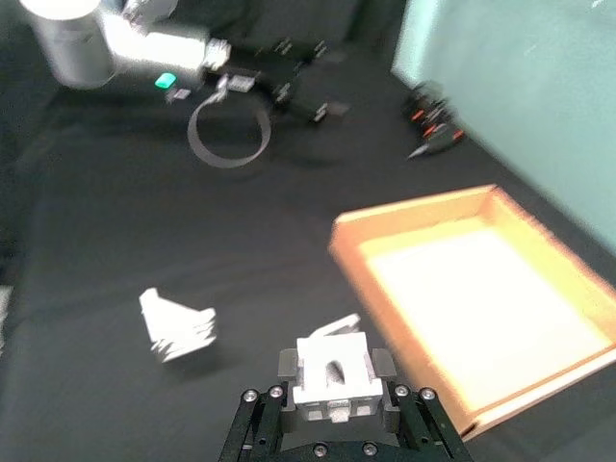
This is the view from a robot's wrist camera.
Input: Hey, which is nearer the camera, the angle iron @ column 333, row 374 or the box @ column 452, row 207?
a) the box
b) the angle iron
Output: b
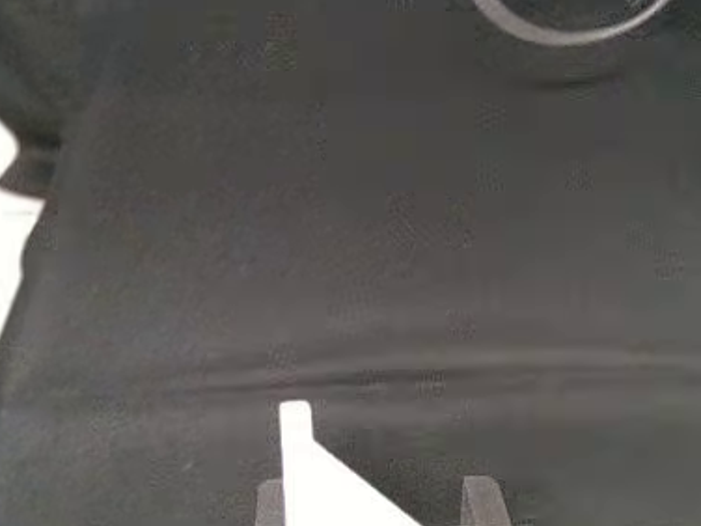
Input: Hey, which is nearer the camera, the white angle iron @ column 330, row 497 or the spot at column 118, row 325?
a) the spot at column 118, row 325
b) the white angle iron @ column 330, row 497
Output: b
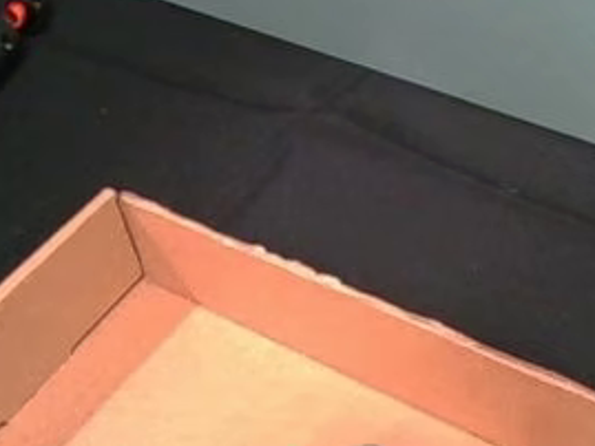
Input: Hey, which is nearer the camera, the spot at column 268, row 164 or the spot at column 512, row 372?
a) the spot at column 512, row 372
b) the spot at column 268, row 164
Output: a
